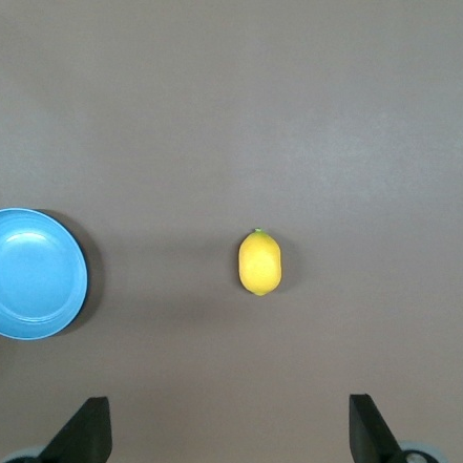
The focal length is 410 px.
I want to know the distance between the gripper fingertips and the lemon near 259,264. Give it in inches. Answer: 14.8
